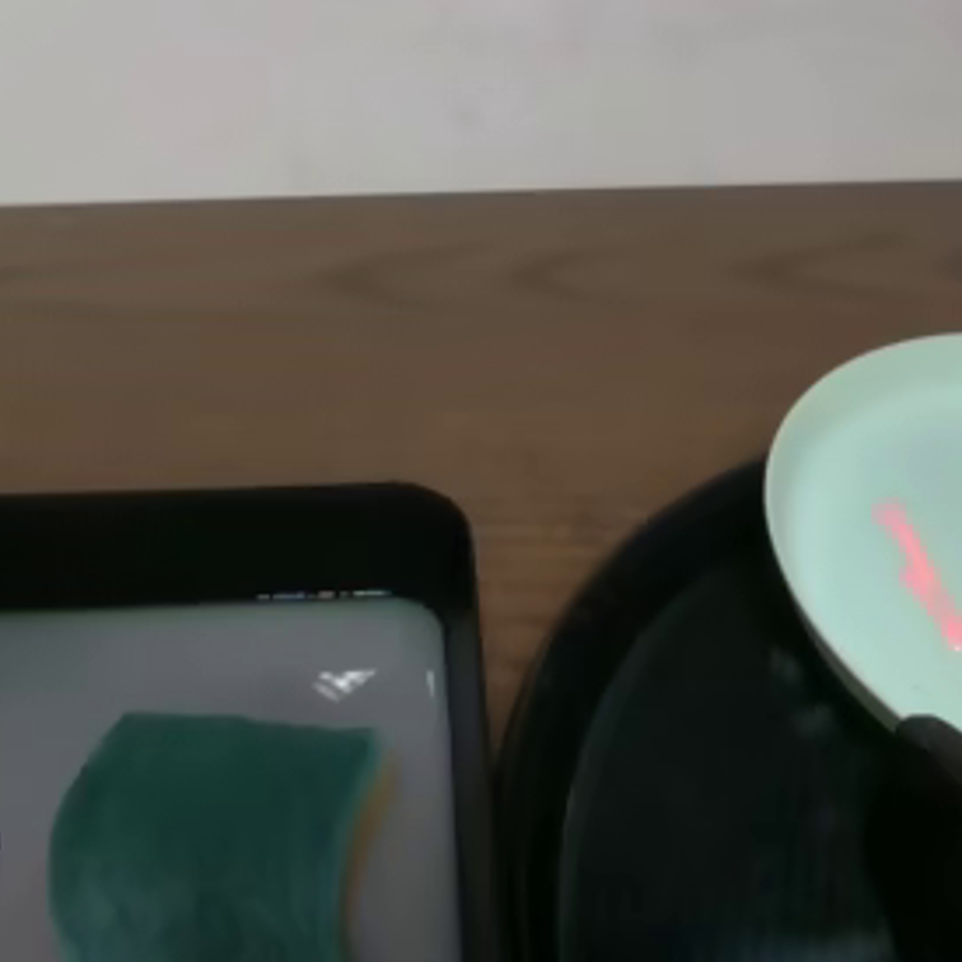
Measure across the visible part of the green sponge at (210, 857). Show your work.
True size ≈ 6.4 cm
Edge pixels: (50, 857), (351, 857)
Size in the image = 351 - 50 = 301 px
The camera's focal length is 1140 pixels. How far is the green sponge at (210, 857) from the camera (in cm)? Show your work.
Distance = focal length × true size / size in the image = 1140 × 6.4 / 301 = 24.2 cm
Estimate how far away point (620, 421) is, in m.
0.419
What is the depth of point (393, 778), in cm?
28.3
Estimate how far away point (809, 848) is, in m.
0.264
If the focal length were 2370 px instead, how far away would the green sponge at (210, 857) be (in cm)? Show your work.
Distance = focal length × true size / size in the image = 2370 × 6.4 / 301 = 50.4 cm
